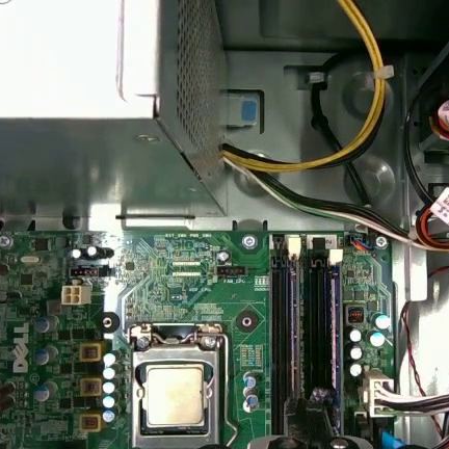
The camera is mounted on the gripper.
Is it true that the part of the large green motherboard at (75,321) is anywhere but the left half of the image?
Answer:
no
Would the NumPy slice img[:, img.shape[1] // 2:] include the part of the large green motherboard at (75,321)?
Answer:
no
